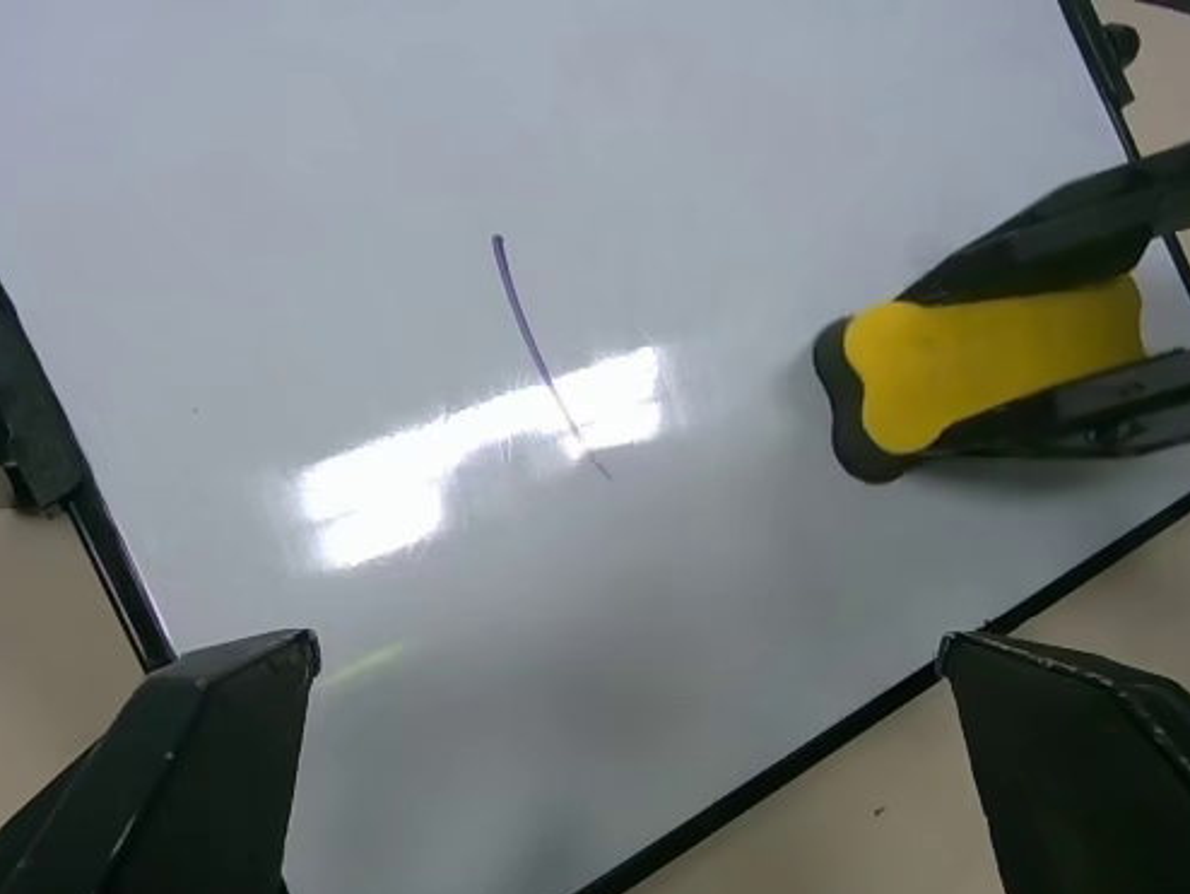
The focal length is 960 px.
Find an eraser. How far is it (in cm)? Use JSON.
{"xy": [993, 362], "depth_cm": 19.3}
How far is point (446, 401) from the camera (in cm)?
17.0
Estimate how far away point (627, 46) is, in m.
0.20
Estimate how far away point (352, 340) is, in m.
0.17
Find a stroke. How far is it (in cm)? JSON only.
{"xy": [533, 348], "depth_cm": 17.8}
